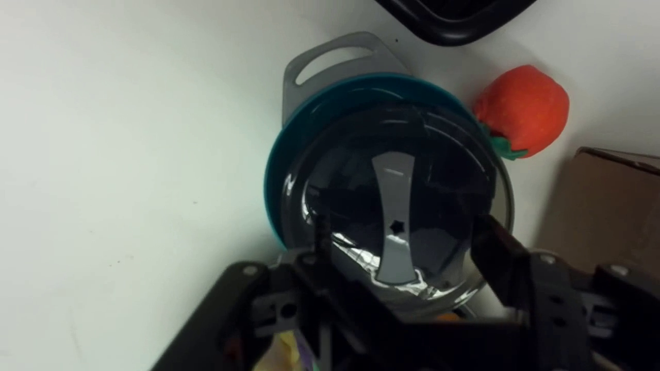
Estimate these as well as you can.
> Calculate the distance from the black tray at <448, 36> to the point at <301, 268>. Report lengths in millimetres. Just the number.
159
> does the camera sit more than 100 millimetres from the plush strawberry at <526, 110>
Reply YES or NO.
YES
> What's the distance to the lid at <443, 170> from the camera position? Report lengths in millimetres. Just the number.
170
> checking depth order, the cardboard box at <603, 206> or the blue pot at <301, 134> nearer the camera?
blue pot
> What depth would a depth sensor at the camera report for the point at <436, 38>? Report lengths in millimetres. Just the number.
210
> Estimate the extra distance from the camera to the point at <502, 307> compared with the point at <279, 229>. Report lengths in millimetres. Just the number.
95
